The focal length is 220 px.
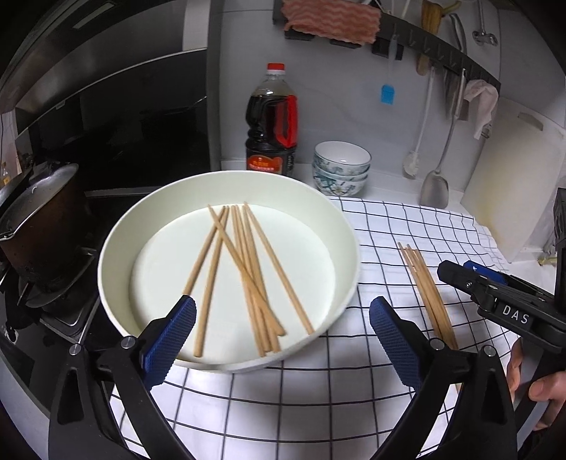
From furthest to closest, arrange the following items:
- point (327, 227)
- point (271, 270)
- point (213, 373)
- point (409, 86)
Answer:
1. point (409, 86)
2. point (327, 227)
3. point (271, 270)
4. point (213, 373)

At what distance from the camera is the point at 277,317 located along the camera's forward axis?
0.680 feet

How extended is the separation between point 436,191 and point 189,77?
0.573 metres

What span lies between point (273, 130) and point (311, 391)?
1.259 feet

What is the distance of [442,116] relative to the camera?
0.369 metres

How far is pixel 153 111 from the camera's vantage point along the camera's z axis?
0.319 m

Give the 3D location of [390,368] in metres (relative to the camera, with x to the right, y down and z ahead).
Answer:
(0.116, 0.143, 0.184)

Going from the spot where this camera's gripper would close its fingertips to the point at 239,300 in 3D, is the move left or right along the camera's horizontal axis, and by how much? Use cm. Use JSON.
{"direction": "left", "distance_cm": 4.6}

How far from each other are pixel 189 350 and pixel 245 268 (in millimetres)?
112

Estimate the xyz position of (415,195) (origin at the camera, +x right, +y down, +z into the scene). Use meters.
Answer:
(0.362, -0.113, 0.509)

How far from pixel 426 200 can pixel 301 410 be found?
488 mm

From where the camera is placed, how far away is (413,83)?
33.6cm

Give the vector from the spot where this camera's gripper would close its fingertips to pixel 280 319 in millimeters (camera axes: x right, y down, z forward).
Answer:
(-2, 48, 76)

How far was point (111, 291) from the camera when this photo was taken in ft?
0.533

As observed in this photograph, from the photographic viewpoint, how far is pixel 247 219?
1.045ft

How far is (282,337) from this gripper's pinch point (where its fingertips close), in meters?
0.085

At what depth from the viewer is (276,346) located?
0.181 metres

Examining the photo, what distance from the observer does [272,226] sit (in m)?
0.316

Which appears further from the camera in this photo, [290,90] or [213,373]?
[290,90]

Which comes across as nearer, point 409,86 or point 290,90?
point 290,90

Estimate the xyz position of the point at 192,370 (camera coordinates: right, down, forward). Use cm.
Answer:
(-9.0, 13.2, 17.2)

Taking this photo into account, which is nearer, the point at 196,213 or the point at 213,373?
the point at 213,373

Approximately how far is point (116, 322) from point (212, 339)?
91 mm

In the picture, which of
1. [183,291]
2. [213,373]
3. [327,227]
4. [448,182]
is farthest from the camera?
[448,182]

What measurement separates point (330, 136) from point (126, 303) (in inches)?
19.18

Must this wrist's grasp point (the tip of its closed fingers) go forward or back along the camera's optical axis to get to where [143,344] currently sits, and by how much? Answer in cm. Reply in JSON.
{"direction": "back", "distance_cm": 6.5}

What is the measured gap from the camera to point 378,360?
193mm
